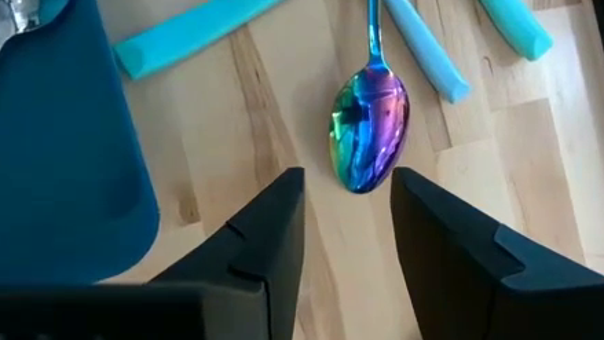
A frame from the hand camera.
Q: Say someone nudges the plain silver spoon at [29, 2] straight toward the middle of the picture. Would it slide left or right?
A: Right
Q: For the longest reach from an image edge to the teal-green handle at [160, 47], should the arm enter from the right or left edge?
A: Right
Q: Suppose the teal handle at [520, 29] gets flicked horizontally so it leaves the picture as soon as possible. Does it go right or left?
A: Right
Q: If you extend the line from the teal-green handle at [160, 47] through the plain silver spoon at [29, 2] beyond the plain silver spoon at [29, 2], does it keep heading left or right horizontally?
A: Left
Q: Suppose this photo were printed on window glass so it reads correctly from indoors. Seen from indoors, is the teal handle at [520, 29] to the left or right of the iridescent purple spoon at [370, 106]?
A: Right
